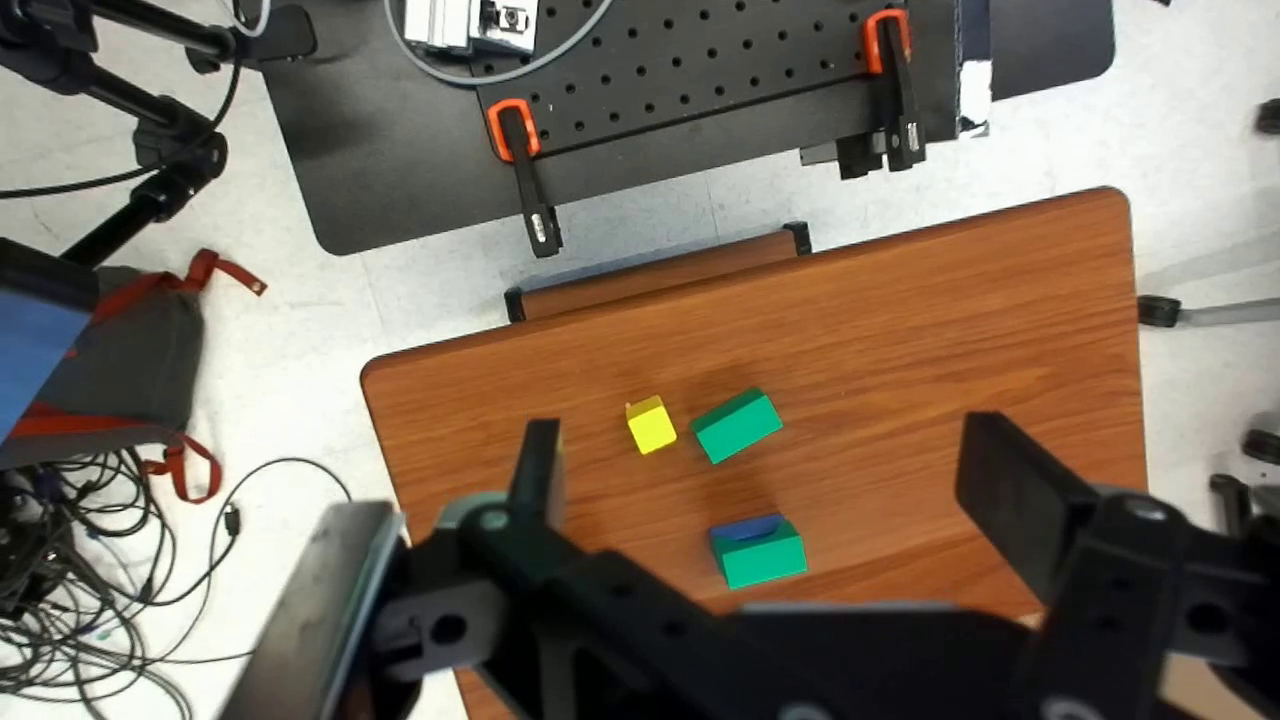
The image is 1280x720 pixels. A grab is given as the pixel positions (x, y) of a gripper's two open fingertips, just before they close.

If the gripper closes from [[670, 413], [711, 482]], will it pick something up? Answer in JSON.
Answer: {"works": false, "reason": "slips"}

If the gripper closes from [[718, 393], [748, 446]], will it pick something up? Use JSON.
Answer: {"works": true}

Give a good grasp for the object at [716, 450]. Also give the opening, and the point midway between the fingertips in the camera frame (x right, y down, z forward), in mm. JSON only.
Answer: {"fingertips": [[683, 440], [781, 396]], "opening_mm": 82, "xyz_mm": [71, 44, 564]}

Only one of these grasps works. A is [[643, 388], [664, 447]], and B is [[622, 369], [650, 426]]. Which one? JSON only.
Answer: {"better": "A", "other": "finger_hits_object"}

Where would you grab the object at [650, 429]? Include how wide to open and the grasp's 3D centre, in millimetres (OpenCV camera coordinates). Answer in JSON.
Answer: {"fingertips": [[620, 433], [679, 407]], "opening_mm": 50, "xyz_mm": [8, 44, 560]}

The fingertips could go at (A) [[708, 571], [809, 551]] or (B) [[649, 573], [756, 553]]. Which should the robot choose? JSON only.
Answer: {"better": "A", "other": "finger_hits_object"}

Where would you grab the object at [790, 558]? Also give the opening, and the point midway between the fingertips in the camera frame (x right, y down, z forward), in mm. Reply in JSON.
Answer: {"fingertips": [[747, 506], [765, 586]], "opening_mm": 68, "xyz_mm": [88, 140, 554]}

